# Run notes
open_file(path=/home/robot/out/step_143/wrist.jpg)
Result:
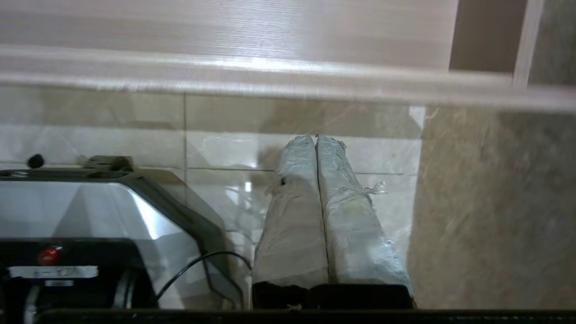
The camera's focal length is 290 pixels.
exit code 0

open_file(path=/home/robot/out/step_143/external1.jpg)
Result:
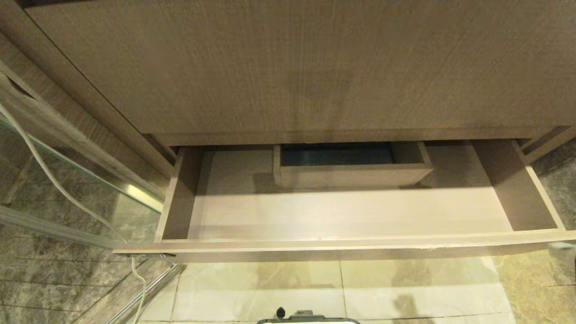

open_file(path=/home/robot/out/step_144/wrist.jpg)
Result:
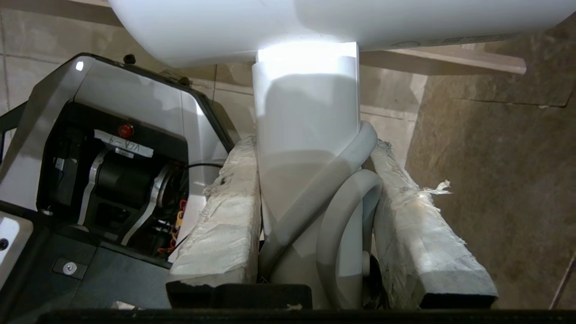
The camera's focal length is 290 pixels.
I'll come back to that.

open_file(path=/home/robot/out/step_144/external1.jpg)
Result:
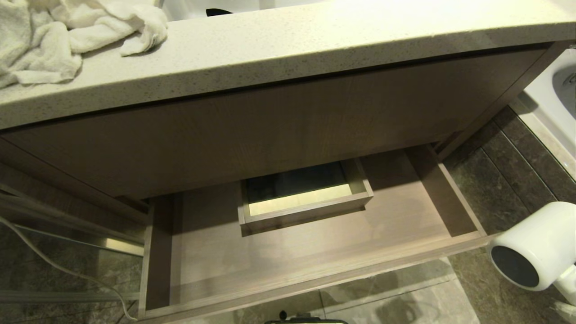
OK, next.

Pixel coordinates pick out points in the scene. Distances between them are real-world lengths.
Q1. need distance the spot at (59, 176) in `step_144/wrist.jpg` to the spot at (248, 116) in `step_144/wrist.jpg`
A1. about 46.0 cm

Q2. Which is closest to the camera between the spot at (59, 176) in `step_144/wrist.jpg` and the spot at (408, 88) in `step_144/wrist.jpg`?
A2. the spot at (59, 176) in `step_144/wrist.jpg`

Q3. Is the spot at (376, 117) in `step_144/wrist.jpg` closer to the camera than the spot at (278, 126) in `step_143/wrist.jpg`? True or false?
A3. false

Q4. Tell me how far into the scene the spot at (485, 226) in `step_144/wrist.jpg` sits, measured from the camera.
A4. about 46.0 cm

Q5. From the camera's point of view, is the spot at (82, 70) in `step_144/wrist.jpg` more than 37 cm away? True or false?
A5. true

